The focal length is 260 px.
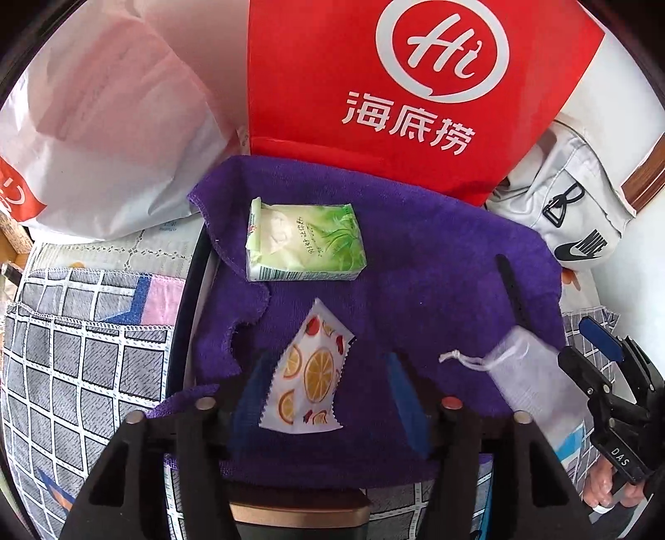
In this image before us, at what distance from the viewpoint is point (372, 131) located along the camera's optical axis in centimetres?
15.2

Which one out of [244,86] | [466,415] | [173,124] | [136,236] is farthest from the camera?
[136,236]

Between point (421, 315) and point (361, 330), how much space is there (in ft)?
0.168

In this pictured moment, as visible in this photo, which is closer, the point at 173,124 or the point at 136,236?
the point at 173,124

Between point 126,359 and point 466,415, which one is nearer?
point 466,415

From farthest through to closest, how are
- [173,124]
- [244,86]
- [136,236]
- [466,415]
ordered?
1. [136,236]
2. [244,86]
3. [173,124]
4. [466,415]

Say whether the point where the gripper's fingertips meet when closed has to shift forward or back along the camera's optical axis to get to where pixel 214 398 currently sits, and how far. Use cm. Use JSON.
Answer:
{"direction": "back", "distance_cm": 5.6}

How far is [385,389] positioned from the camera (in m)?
0.155

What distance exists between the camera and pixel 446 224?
209mm

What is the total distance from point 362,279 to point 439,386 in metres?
0.098

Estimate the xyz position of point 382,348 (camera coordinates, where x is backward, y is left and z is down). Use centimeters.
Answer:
(-16.5, -3.6, 4.0)

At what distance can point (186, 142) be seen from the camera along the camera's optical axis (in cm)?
13.3

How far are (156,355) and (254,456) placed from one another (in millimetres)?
89

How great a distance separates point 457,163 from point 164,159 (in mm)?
214

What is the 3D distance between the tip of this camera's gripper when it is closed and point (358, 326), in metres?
0.043

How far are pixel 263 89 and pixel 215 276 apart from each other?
0.420 ft

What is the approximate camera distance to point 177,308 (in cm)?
15.3

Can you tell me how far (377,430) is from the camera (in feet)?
0.473

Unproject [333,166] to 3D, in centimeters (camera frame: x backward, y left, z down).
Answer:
(-18.3, -0.4, -9.5)

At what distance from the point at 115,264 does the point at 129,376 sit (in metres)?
0.089

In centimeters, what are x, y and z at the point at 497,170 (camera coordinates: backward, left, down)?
(-16.7, -14.6, -10.3)

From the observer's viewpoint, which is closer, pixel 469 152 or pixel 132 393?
pixel 132 393

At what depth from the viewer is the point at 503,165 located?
0.162m

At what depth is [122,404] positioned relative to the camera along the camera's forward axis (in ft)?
0.383

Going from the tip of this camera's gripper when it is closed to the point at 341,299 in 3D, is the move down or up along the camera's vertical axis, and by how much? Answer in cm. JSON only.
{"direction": "up", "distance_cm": 2.8}

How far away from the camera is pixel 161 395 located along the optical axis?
12.7cm

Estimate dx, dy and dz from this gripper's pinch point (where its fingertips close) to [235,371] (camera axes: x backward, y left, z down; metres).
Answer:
(-0.003, 0.053, 0.012)
